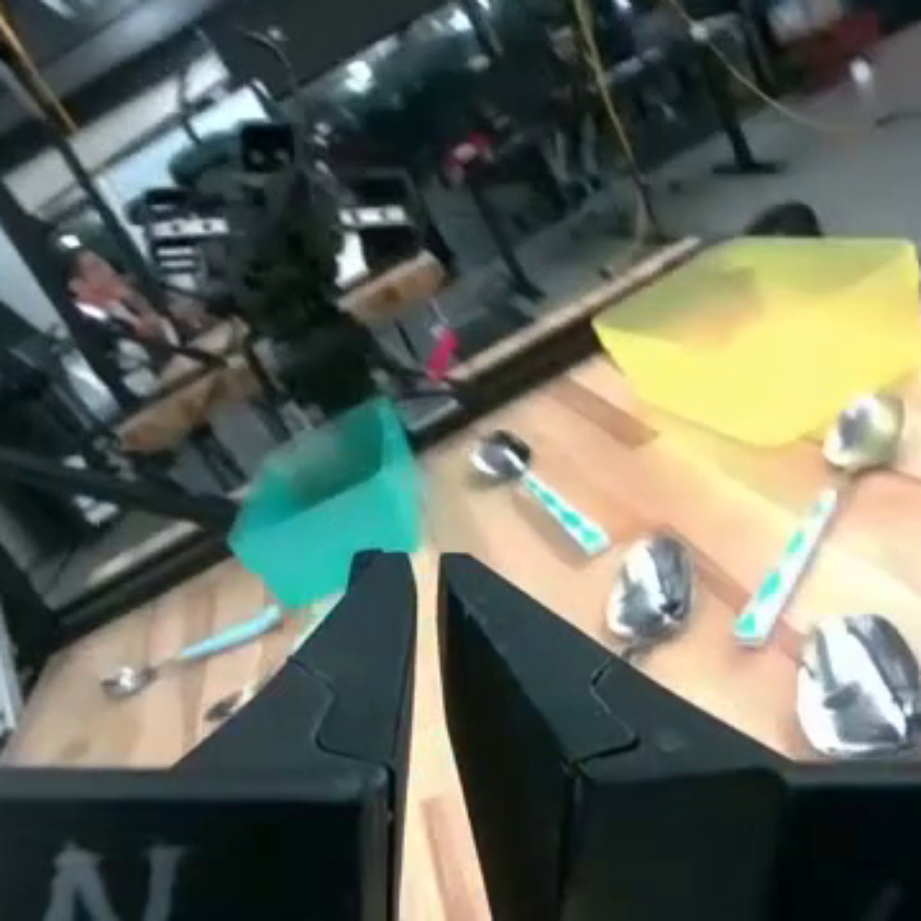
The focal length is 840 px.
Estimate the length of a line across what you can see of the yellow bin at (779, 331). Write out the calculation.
Actual size ≈ 17.3 cm
Edges: (655, 404), (913, 253)
Apparent size = √((913 - 655)² + (404 - 253)²) = 299 px
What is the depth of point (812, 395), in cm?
45.0
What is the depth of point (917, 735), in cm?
26.8
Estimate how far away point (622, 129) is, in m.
4.391
